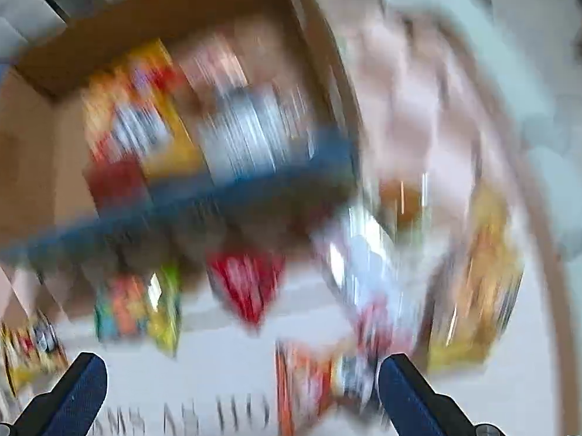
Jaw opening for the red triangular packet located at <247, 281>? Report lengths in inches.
About 2.3 in
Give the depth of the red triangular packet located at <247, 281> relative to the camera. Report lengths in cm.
About 28.7 cm
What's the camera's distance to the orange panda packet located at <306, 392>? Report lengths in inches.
About 9.9 in
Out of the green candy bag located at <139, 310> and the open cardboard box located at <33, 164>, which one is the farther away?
The open cardboard box
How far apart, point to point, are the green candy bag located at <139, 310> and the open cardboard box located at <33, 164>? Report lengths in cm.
About 21.5 cm
